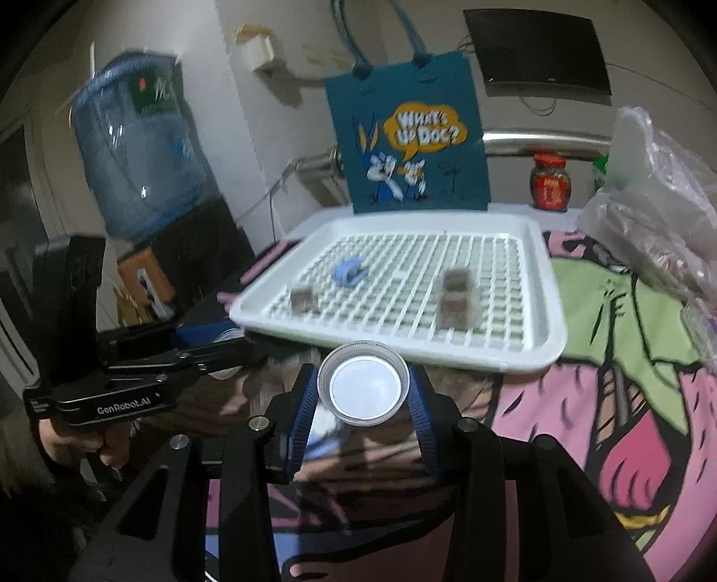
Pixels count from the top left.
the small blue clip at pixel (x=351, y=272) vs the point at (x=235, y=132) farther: the point at (x=235, y=132)
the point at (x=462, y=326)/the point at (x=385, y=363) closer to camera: the point at (x=385, y=363)
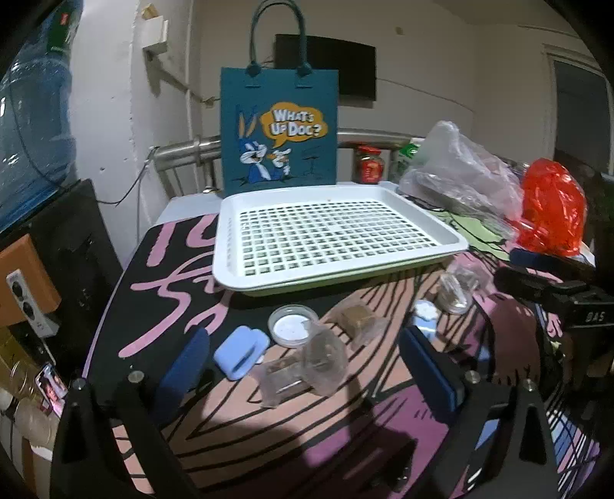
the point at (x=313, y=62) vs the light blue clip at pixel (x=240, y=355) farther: the point at (x=313, y=62)
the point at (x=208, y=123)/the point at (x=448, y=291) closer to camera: the point at (x=448, y=291)
